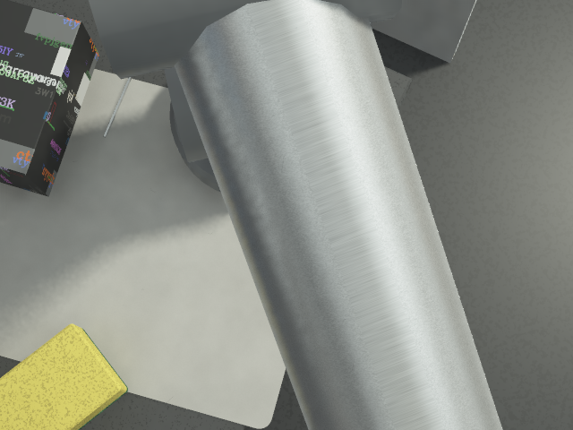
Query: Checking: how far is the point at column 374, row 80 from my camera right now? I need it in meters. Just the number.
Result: 0.386
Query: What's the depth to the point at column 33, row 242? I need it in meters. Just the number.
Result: 0.872
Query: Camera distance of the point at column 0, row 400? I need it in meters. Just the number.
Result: 0.809
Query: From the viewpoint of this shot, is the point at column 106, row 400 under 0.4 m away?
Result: No
